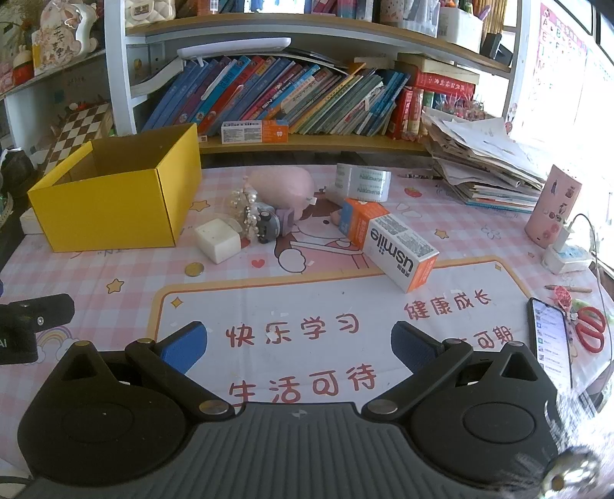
Sweeping across the image from its right edge, which of the tape roll or the coin @ (x=193, y=269) would the gripper draw level with first?
the tape roll
To slide the white block @ (x=217, y=239) toward the tape roll, which way do I push it, left or right, from the camera's view?
right
